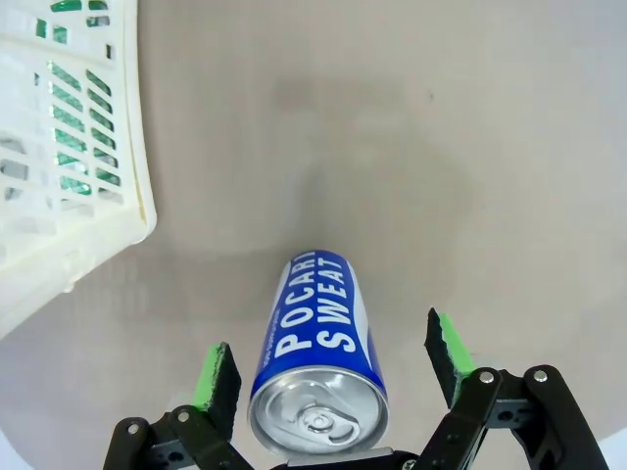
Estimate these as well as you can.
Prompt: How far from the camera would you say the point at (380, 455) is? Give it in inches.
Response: around 3.1 in

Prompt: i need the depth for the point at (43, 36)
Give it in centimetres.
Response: around 10.9 cm

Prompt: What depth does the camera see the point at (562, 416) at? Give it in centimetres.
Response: around 7.2 cm

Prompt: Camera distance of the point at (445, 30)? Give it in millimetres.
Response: around 194 mm

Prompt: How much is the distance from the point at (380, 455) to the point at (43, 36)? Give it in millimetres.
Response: around 207 mm

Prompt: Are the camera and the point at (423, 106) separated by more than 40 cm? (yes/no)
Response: no

